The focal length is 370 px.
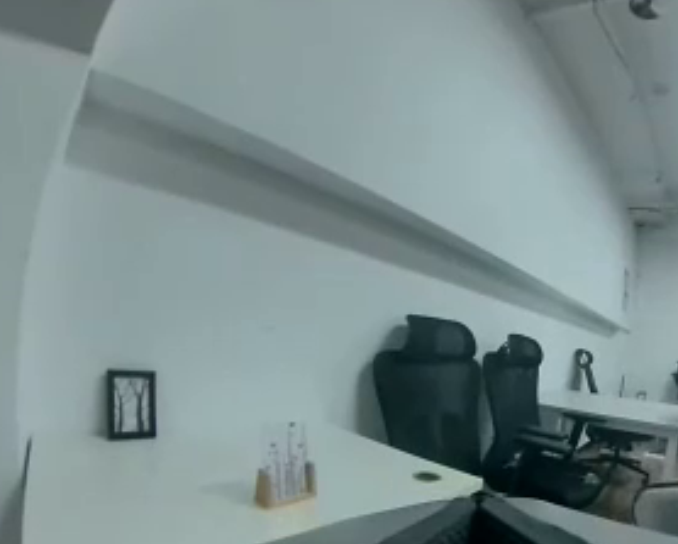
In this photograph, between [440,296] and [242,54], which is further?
[440,296]

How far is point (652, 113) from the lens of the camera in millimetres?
2326

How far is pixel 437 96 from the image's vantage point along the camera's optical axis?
1.331 m

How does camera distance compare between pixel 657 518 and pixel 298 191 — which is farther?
pixel 298 191

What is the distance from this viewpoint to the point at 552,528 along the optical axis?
0.068 meters

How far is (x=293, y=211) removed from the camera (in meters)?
1.150

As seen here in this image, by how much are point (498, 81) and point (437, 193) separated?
2.797ft

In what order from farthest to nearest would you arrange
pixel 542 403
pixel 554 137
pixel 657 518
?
1. pixel 554 137
2. pixel 542 403
3. pixel 657 518

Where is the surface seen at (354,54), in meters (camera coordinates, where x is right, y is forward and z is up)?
(0.014, 1.080, 0.659)

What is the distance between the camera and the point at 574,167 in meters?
2.334

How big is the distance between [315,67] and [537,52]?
1.826m

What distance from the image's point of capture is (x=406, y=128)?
1.216m

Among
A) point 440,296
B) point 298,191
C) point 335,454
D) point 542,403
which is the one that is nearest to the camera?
point 335,454

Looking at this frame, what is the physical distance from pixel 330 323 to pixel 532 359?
116.8 cm

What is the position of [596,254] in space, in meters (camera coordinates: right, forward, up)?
(2.177, 2.646, 0.203)

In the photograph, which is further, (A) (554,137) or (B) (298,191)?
(A) (554,137)

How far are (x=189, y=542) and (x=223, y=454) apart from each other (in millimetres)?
363

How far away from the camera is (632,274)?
3.756 meters

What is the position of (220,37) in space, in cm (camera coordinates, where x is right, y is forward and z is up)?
(-30.2, 83.6, 53.8)

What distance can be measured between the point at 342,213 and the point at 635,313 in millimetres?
4525

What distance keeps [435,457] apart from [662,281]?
447.5 cm

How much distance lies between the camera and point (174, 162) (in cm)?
94.5

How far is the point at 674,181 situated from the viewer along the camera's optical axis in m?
3.025
